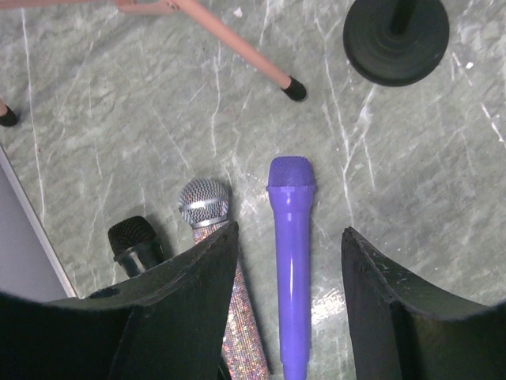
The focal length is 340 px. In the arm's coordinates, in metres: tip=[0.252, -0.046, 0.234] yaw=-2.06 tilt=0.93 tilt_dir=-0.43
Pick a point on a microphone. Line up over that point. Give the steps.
Microphone: pixel (291, 185)
Spot straight below the gripper: (316, 216)
Offset right in the picture ≈ -0.022 m
Offset up in the picture ≈ 0.030 m
Picture right, in the arm's axes = (cos(yaw), sin(yaw)) = (cos(-2.06), sin(-2.06)) = (-0.470, -0.883)
Picture up, in the arm's axes = (-sin(yaw), cos(yaw)) = (0.883, -0.470)
Move = offset right × picture right + offset up × picture up = -0.022 × (-0.470, -0.883) + 0.030 × (0.883, -0.470) = (0.037, 0.005) m
New position = tip + move = (0.252, -0.046) + (0.037, 0.005) = (0.289, -0.041) m
Distance to move = √(0.037² + 0.005²) = 0.037 m
Lined up already (within 0.02 m)? 0.037 ≥ 0.02, so no
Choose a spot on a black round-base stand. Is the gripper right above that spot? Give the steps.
Black round-base stand: pixel (396, 29)
Spot straight below the gripper: (316, 216)
Offset right in the picture ≈ 0.081 m
Offset up in the picture ≈ 0.188 m
Picture right, in the arm's axes = (cos(yaw), sin(yaw)) = (cos(-2.06), sin(-2.06)) = (-0.470, -0.883)
Picture up, in the arm's axes = (-sin(yaw), cos(yaw)) = (0.883, -0.470)
Move = offset right × picture right + offset up × picture up = 0.081 × (-0.470, -0.883) + 0.188 × (0.883, -0.470) = (0.128, -0.160) m
New position = tip + move = (0.252, -0.046) + (0.128, -0.160) = (0.380, -0.206) m
Distance to move = √(0.128² + (-0.160)²) = 0.205 m
Lined up (within 0.02 m)? 0.205 ≥ 0.02, so no
